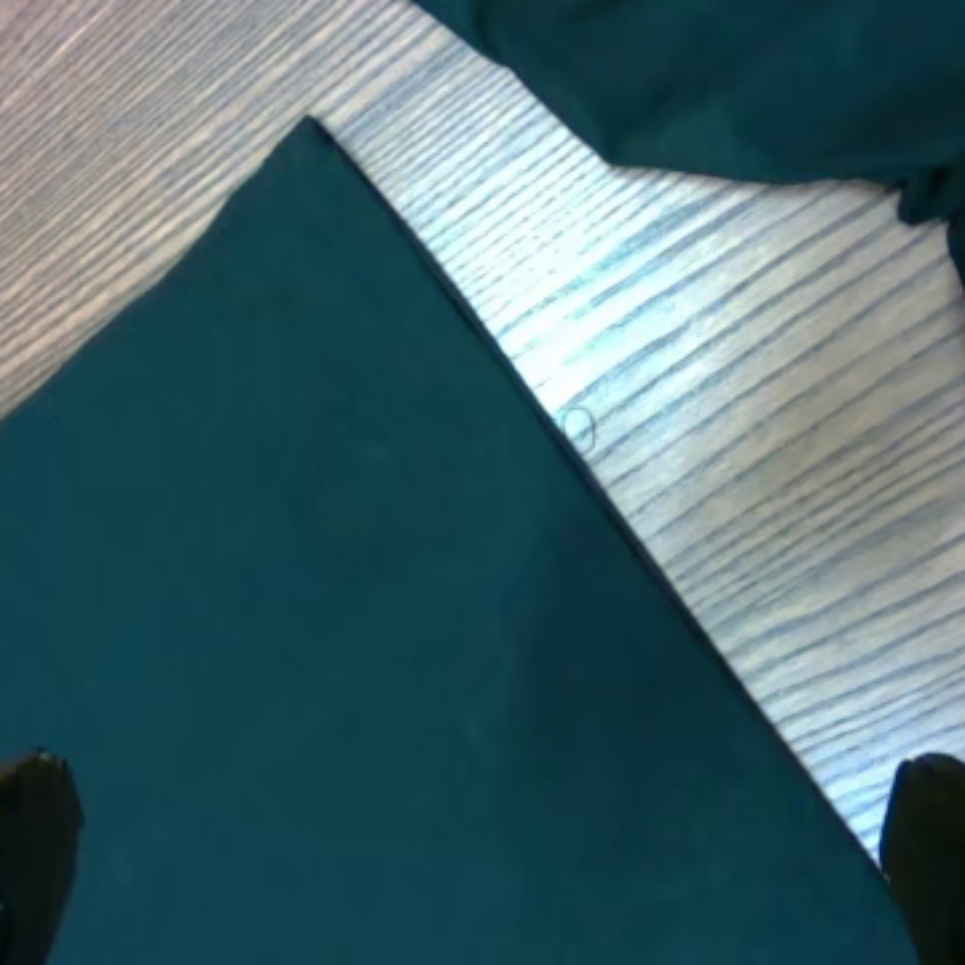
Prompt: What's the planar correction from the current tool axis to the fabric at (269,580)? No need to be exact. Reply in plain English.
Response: Go 3 inches to the left and 4 inches down.

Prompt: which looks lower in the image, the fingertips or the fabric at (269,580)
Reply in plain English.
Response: The fingertips are lower in the image.

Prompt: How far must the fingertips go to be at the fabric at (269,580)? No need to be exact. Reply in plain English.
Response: About 9 inches from the fabric at (269,580).

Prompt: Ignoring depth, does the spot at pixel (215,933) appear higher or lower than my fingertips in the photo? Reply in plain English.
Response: The spot at pixel (215,933) is lower in the photo.

